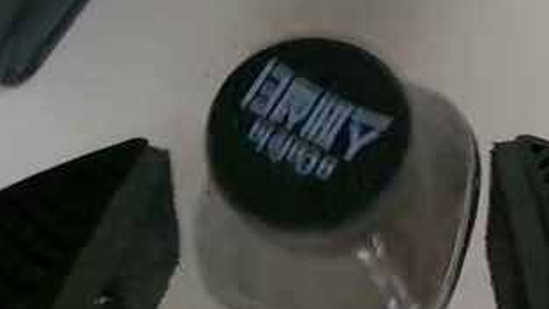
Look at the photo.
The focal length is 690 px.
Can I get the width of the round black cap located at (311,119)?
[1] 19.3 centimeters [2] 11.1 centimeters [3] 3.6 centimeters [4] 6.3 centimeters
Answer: [3]
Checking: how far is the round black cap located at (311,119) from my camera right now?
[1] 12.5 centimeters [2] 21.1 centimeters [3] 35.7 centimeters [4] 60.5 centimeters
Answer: [1]
